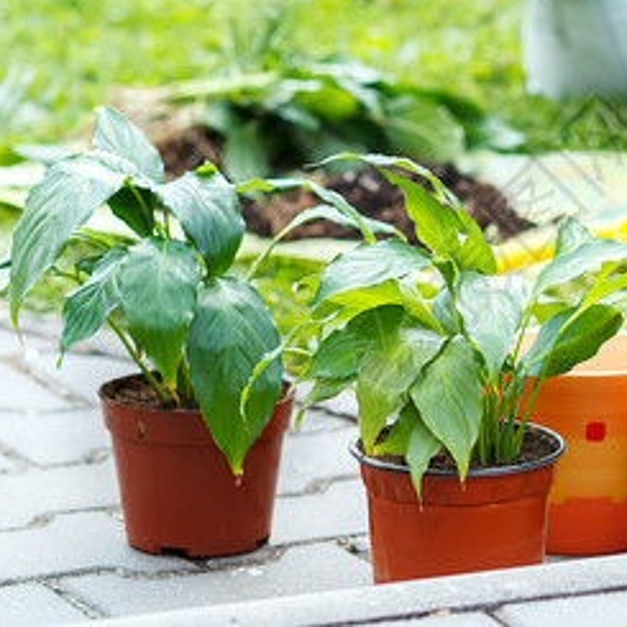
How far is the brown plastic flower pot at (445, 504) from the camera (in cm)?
322.3
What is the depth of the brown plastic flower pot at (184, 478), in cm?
359.6
